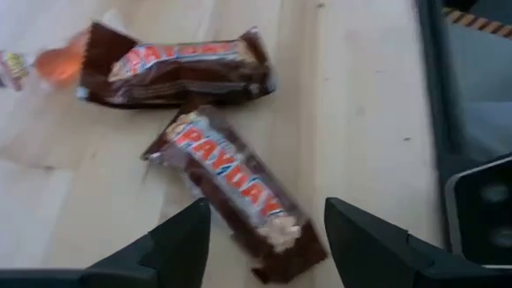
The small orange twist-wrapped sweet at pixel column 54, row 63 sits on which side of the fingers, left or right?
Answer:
Left, no doubt.
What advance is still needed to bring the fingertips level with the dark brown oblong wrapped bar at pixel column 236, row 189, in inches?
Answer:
About 0.6 in.
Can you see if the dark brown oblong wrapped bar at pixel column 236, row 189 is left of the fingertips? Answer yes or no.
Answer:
yes
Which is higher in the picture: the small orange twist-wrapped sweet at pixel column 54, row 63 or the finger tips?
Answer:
In the picture, the small orange twist-wrapped sweet at pixel column 54, row 63 appears higher than the finger tips.
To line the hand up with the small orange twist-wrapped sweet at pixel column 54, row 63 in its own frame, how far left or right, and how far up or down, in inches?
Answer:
It's 4.3 in left and 2.0 in up.
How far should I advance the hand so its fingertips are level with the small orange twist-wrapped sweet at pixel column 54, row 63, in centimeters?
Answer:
Close to 6.1 cm.
